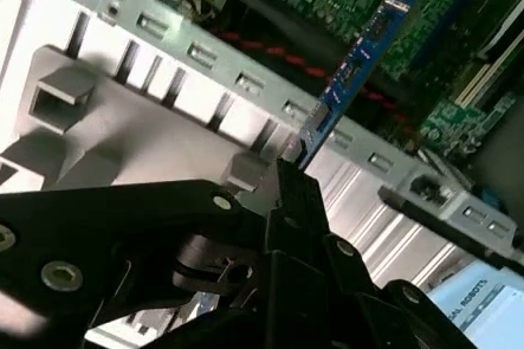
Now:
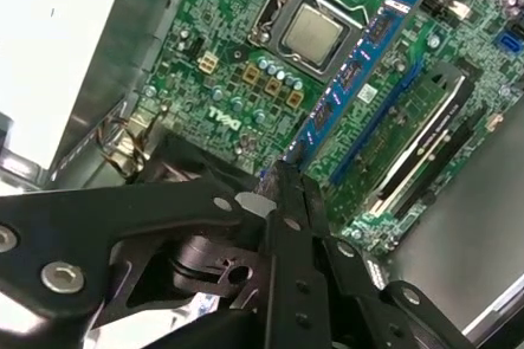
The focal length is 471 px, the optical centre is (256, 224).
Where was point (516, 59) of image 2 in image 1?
out of view
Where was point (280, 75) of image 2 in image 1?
out of view
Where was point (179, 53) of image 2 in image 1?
out of view
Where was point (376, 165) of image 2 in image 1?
[483, 22]
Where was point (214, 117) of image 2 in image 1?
out of view
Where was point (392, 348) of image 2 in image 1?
on the gripper
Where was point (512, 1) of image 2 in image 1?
out of view
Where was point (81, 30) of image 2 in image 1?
out of view
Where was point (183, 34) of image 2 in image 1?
out of view
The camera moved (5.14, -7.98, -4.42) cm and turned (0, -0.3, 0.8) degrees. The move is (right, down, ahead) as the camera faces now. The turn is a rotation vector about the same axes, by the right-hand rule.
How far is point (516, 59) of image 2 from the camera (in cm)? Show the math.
Match in image 1: out of view, so can't triangulate
Depth ≈ 32.6 cm
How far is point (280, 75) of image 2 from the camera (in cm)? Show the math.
Match in image 1: out of view, so can't triangulate
Depth ≈ 33.2 cm
